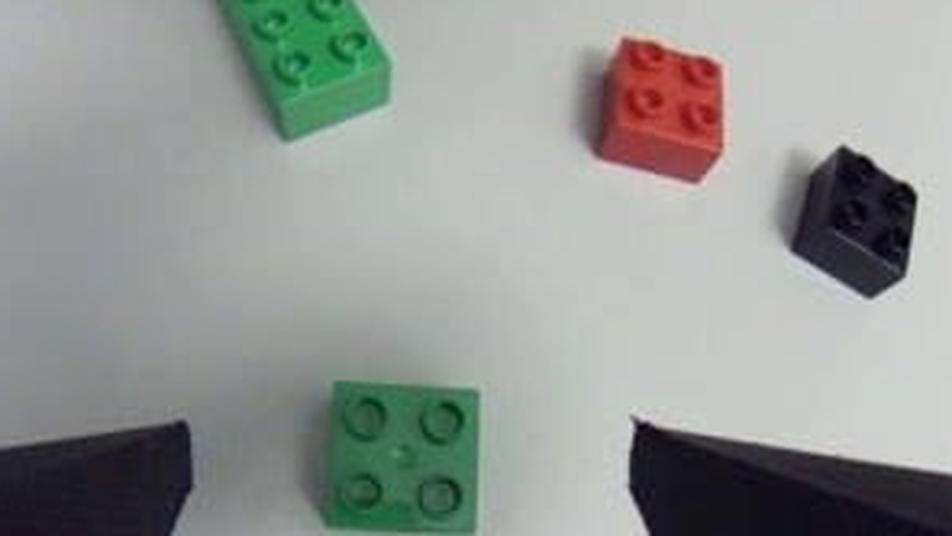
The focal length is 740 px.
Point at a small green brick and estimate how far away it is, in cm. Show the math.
Pixel: (308, 43)
Edge pixels: (246, 49), (352, 2)
Apparent size = sqrt((352 - 246)^2 + (49 - 2)^2) = 116 px
Physical size: about 3.1 cm
Depth = focal length * physical size / apparent size = 740 * 3.1 / 116 = 19.8 cm
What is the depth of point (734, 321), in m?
0.186
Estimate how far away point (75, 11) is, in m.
0.210
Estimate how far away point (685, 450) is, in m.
0.095
